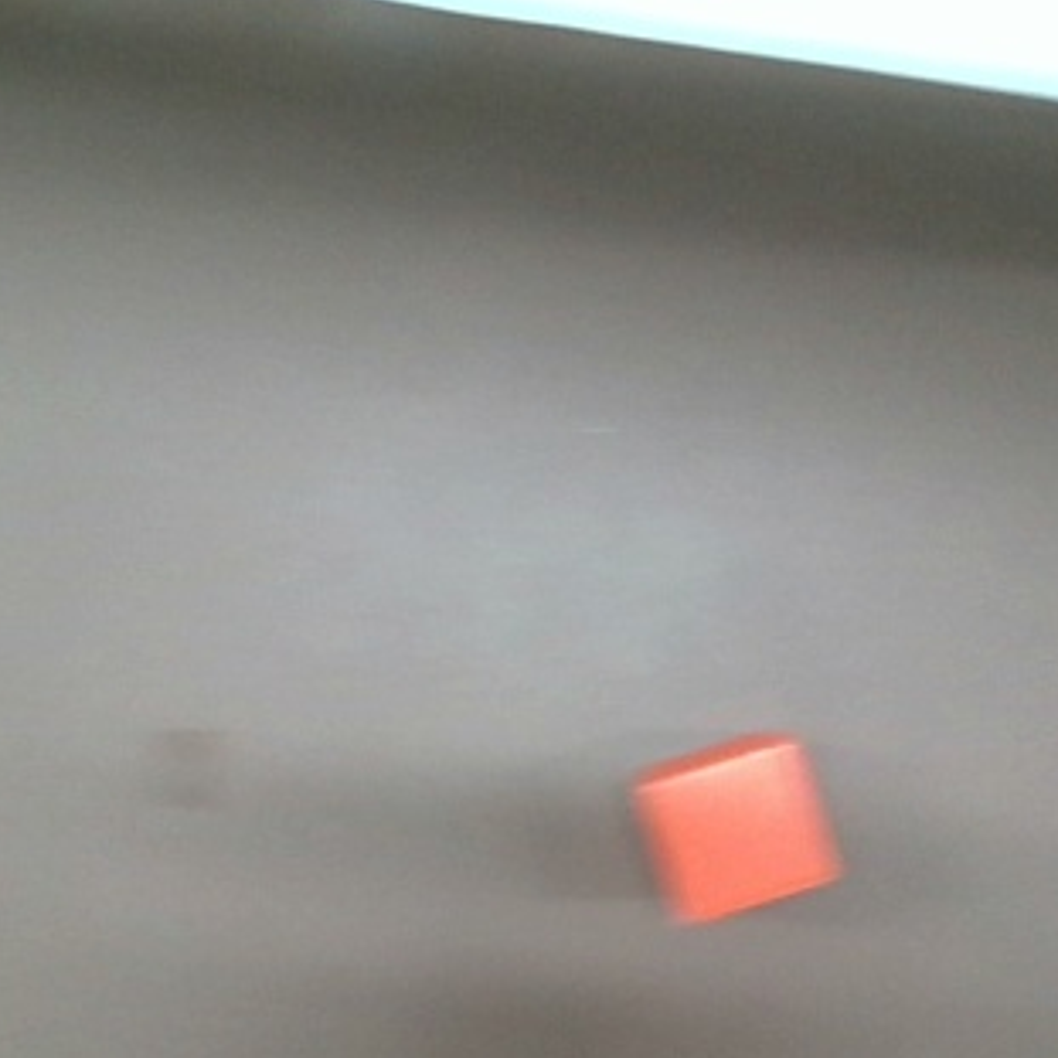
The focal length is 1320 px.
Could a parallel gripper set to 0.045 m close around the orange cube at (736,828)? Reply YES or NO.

NO.

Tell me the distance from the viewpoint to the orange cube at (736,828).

0.429 m.

